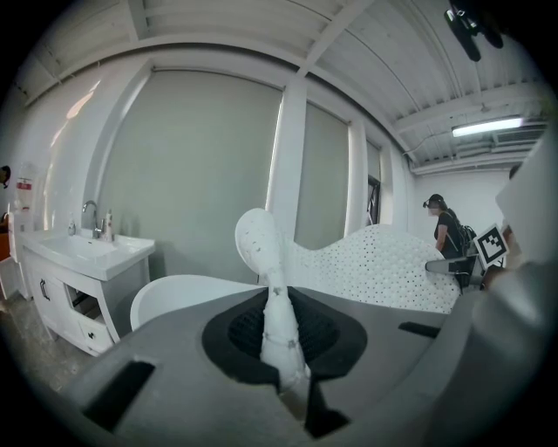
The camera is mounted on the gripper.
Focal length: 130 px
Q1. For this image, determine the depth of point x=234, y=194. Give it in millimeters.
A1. Maybe 1013 millimeters.

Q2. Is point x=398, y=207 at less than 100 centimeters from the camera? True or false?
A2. False

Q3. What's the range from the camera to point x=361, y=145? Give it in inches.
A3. About 53.8 inches.

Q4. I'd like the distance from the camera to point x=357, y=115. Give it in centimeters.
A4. It's roughly 134.6 centimeters from the lens.

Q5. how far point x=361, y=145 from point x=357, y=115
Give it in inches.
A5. 19.2 inches

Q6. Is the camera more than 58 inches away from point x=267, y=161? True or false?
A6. False

